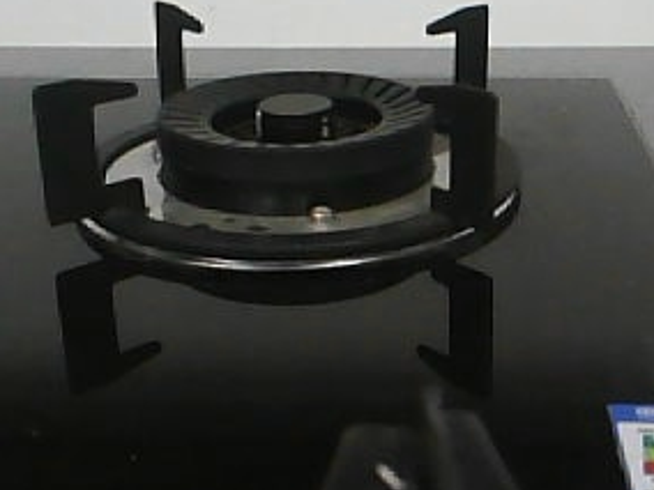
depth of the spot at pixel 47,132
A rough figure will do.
About 38 cm

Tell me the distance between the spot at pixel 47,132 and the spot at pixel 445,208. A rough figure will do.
About 14 cm

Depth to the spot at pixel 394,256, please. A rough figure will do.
About 38 cm

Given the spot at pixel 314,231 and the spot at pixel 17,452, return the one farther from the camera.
The spot at pixel 314,231

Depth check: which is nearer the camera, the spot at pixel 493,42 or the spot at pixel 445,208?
The spot at pixel 445,208

